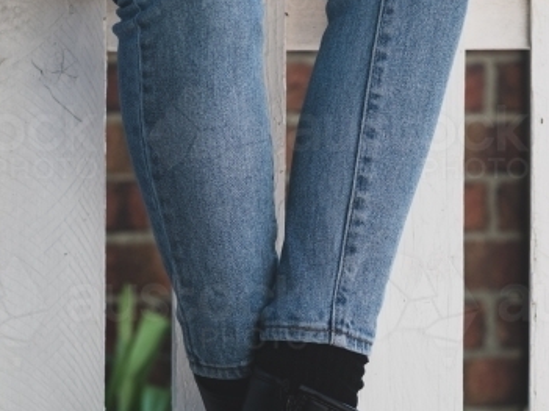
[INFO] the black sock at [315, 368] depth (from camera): 1.97 meters.
